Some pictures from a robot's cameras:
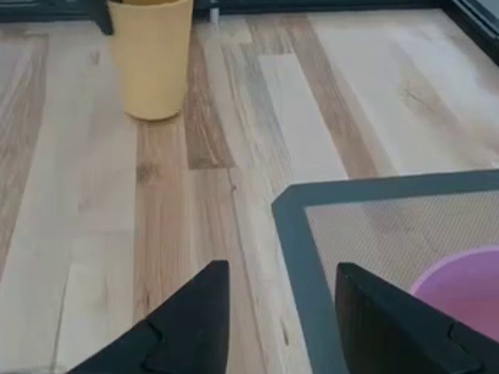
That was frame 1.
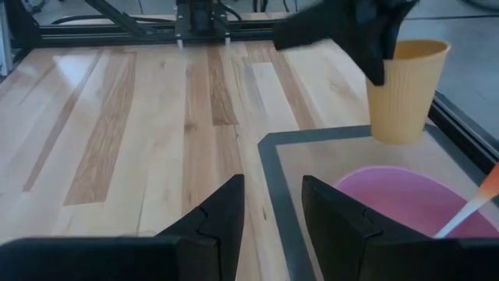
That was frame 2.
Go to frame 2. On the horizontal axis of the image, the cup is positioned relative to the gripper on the right.
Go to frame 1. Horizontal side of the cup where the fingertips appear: right
